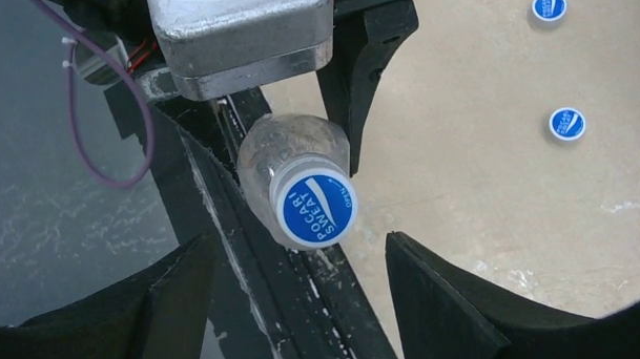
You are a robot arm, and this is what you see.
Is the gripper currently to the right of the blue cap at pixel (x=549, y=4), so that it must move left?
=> no
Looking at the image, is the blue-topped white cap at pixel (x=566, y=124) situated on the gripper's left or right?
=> right
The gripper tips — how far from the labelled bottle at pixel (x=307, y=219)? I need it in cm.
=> 1.7 cm
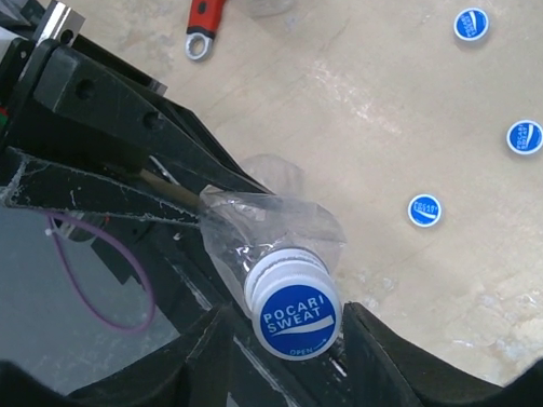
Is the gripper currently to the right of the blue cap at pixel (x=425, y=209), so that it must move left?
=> no
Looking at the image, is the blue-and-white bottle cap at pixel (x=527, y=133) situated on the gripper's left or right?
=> right
